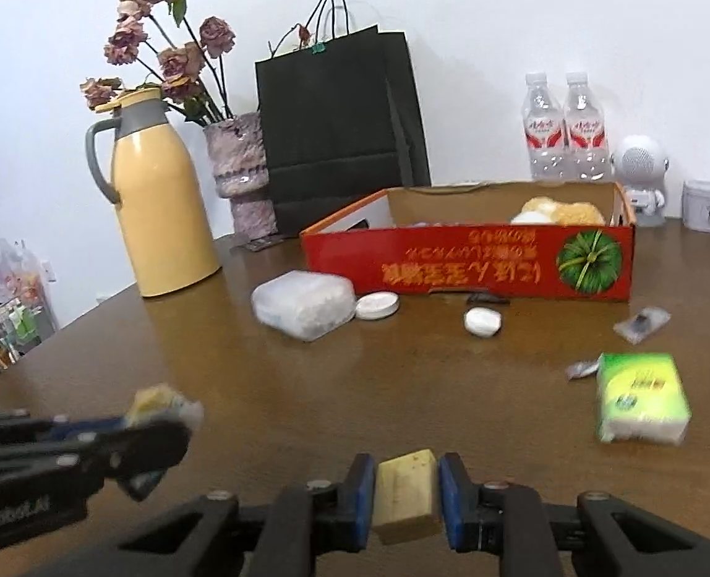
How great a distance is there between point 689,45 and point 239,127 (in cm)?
75.5

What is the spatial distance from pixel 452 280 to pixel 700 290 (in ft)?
0.81

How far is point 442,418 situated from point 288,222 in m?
0.59

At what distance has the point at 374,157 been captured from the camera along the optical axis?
0.68 m

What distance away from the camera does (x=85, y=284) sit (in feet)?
4.91

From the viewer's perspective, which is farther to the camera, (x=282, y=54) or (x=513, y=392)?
(x=282, y=54)

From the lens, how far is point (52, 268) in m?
1.60

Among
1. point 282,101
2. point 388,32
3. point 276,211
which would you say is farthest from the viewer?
point 276,211

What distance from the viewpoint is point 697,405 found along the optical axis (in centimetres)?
21.7

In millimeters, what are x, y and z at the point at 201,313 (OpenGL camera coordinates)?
(-187, -26, -537)

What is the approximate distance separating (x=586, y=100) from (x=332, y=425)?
584 mm

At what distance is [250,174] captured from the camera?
0.81m

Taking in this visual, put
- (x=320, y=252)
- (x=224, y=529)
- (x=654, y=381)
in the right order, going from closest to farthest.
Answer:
(x=224, y=529), (x=654, y=381), (x=320, y=252)

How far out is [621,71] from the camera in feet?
1.82

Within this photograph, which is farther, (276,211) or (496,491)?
(276,211)

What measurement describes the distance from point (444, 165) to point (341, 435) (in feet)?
1.94

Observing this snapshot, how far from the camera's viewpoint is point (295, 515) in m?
0.08

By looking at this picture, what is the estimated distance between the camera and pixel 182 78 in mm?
682

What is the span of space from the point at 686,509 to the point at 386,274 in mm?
343

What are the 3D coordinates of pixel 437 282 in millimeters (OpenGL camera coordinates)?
(78, 6, -434)

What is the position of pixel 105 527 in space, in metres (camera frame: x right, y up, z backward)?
(-0.160, -0.139, -0.226)

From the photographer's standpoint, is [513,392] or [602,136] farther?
[602,136]

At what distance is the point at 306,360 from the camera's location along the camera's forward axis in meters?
0.37
